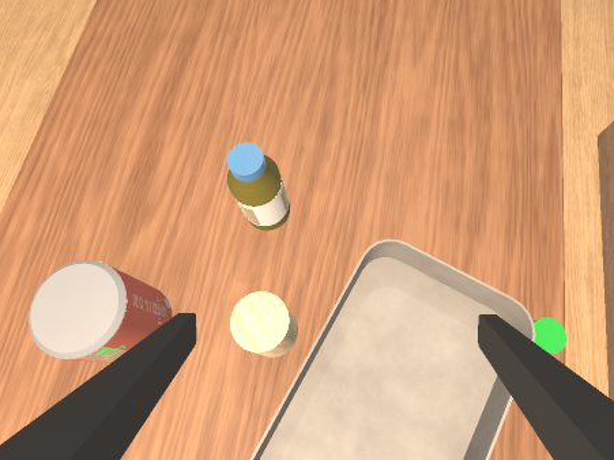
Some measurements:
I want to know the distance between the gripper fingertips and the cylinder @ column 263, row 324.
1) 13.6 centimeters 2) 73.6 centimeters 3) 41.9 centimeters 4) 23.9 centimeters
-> 4
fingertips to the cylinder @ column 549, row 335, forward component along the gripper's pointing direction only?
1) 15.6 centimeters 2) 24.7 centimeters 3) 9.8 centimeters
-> 2
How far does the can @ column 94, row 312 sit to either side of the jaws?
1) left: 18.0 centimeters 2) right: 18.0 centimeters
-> 1
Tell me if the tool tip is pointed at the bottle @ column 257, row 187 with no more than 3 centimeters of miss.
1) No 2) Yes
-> 1
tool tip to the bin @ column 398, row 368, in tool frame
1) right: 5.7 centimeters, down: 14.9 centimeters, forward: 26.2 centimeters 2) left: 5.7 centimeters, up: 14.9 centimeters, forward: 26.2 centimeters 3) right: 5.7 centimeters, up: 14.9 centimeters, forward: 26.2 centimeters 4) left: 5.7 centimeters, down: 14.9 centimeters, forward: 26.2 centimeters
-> 1
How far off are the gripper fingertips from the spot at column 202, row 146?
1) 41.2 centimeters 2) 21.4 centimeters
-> 1
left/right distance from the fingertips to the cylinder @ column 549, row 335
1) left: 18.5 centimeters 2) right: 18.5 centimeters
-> 2
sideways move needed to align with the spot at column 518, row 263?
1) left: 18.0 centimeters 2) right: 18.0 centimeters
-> 2
